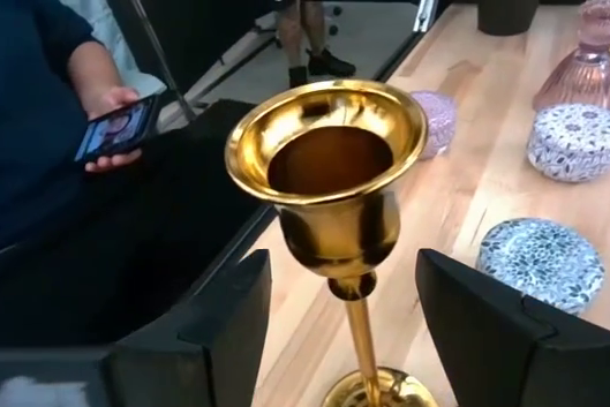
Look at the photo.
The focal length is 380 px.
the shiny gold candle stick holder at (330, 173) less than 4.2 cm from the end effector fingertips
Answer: Yes
